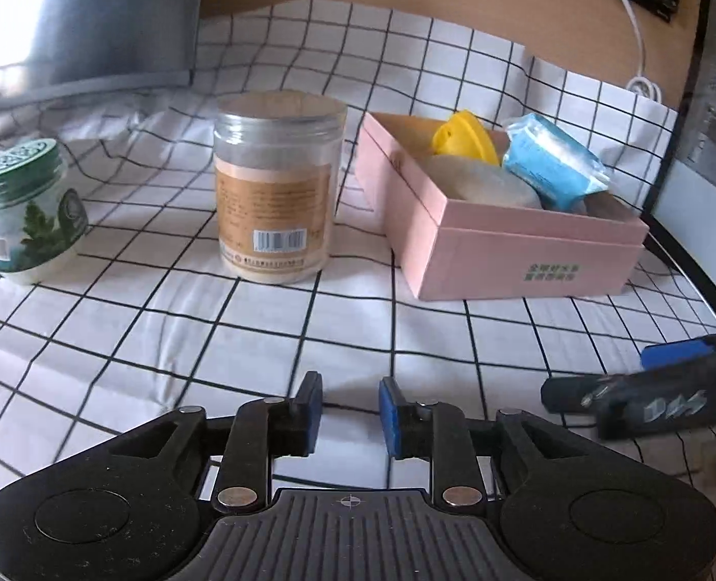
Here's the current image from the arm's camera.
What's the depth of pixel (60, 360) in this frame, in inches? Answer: 6.0 inches.
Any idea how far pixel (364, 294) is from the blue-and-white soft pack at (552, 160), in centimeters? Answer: 15.2 centimeters.
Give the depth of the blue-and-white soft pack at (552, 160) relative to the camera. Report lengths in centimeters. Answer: 21.6 centimeters.
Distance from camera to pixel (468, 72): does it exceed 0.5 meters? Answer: No.
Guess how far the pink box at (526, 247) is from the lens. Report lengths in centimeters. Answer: 21.8 centimeters.
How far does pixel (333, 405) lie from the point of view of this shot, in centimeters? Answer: 16.6 centimeters.
